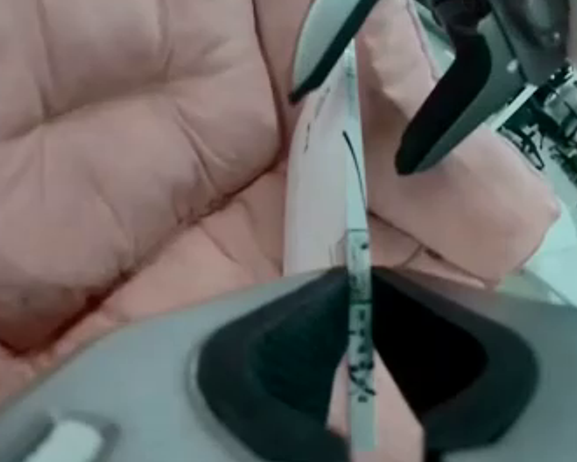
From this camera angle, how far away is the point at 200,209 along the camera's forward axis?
0.30 m

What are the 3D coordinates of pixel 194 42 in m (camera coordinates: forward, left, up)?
(0.210, 0.100, 0.170)

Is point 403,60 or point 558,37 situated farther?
point 403,60

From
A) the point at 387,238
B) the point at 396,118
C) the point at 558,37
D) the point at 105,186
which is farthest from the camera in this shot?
the point at 387,238

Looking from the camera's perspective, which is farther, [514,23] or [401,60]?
[401,60]

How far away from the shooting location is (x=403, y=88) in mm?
235

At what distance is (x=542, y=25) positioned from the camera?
0.06 meters

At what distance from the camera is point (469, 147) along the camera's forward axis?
0.770 feet

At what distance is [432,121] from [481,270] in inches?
10.82

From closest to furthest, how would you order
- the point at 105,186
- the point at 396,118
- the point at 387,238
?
the point at 105,186, the point at 396,118, the point at 387,238

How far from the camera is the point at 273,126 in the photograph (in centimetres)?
30.2

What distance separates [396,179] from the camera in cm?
28.3

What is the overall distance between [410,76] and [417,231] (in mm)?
189

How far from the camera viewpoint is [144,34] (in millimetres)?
178

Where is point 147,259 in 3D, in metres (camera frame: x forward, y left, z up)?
(0.261, 0.135, -0.033)

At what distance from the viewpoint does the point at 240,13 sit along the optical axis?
0.22 m

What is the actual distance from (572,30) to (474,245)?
274mm

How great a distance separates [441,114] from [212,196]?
24.7cm

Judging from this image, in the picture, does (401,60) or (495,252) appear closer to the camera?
(401,60)

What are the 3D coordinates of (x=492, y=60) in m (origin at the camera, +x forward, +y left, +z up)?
(0.082, -0.095, 0.075)

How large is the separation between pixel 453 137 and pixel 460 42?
52 mm

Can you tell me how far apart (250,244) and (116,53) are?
0.735 feet

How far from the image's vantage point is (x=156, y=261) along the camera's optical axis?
0.27m
